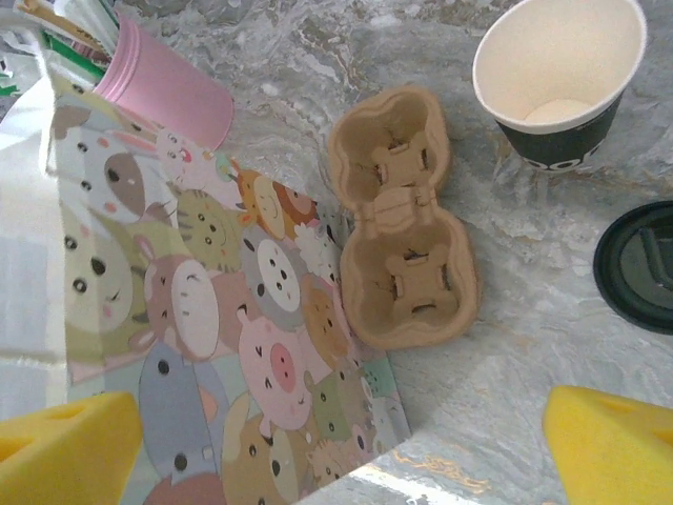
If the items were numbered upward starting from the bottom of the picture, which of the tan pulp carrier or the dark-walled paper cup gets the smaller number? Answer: the tan pulp carrier
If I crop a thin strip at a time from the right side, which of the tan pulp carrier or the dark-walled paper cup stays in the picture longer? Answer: the tan pulp carrier
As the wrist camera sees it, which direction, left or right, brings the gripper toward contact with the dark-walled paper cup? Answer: right
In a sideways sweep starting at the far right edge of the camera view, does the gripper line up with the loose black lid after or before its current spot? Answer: before
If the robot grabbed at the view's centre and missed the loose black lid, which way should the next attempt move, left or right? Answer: right
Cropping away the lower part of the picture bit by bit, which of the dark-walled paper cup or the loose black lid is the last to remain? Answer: the dark-walled paper cup
